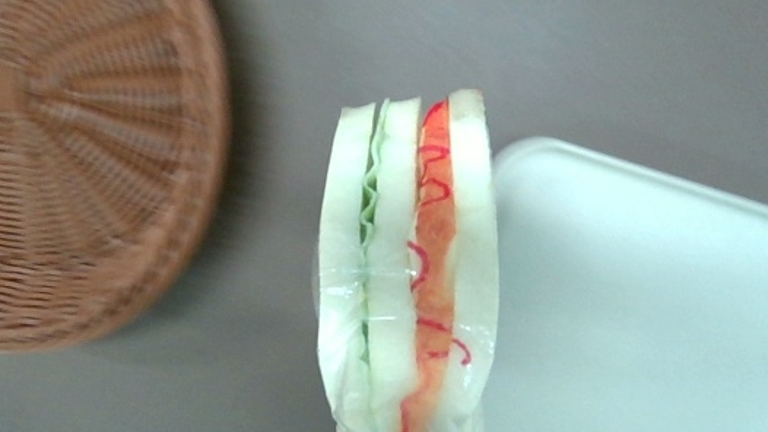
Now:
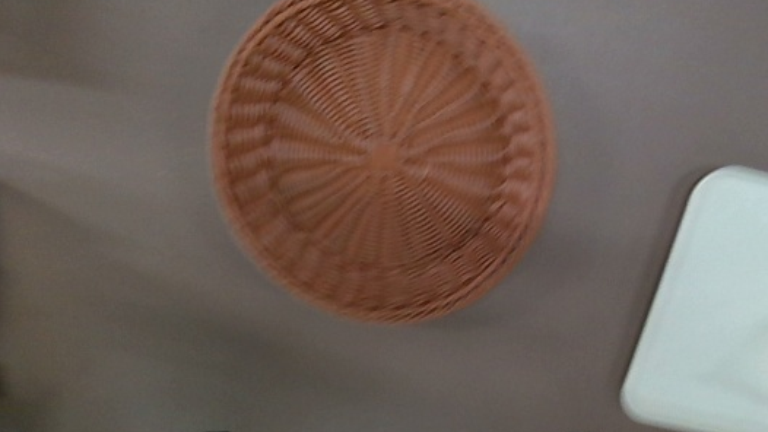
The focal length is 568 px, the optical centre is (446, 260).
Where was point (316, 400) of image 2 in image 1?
out of view
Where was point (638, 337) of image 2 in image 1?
hidden
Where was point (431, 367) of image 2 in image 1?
[119, 420]
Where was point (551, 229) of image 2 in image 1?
[280, 226]
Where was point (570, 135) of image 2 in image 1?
[301, 76]
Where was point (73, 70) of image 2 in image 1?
out of view
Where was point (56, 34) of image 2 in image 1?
out of view
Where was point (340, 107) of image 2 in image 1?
out of view
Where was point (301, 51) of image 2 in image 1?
out of view
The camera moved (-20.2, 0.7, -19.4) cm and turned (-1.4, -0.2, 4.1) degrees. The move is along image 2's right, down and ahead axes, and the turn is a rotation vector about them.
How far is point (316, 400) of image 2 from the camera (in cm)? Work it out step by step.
Same point in image 1: out of view, so can't triangulate
Estimated depth ≈ 60.8 cm
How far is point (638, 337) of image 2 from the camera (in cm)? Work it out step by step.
Same point in image 1: hidden, so can't triangulate
Estimated depth ≈ 56.6 cm
